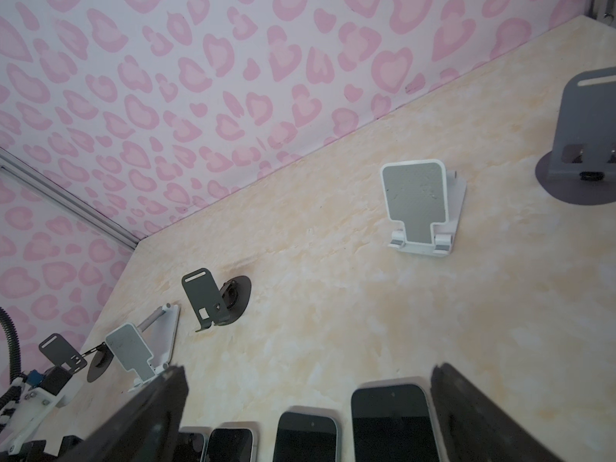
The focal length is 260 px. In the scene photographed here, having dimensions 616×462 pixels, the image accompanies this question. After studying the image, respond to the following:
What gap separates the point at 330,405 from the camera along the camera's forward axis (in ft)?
0.88

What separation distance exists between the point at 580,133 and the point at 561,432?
0.736 ft

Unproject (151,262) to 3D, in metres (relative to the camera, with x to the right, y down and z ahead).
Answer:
(-0.426, 0.080, 0.698)

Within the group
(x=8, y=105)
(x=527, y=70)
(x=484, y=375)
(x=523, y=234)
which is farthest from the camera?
(x=8, y=105)

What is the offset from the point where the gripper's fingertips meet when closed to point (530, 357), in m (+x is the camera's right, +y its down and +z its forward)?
(0.183, 0.045, 0.117)

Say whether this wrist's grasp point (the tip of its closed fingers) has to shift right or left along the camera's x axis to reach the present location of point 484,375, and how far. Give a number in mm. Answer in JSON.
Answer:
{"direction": "right", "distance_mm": 151}

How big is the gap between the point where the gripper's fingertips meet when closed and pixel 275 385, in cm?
25.4

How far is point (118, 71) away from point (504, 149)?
0.68m

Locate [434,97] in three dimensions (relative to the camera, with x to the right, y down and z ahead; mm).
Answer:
(224, -220, 460)

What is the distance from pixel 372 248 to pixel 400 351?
0.13m

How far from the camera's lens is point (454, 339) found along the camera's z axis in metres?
0.24

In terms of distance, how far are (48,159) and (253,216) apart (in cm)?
58.6

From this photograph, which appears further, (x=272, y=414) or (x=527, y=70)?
(x=527, y=70)

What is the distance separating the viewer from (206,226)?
25.24 inches

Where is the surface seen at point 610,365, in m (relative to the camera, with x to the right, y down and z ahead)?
(0.218, 0.091, 0.187)

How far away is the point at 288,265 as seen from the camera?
41.5cm

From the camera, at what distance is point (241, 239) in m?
0.53

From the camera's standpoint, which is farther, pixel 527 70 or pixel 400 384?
pixel 527 70

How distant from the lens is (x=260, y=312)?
389mm

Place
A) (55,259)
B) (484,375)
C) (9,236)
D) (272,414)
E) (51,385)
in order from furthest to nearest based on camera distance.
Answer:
(55,259), (9,236), (51,385), (272,414), (484,375)

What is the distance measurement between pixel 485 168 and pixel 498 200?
5.3cm

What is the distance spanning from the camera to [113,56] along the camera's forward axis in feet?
1.62

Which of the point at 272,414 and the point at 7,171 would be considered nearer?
the point at 272,414

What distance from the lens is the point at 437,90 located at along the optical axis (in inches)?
18.43

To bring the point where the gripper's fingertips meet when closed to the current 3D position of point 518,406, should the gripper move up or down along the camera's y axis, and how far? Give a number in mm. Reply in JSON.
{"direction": "down", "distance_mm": 76}

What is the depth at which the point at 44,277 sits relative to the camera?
674 millimetres

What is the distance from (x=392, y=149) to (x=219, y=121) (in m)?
0.38
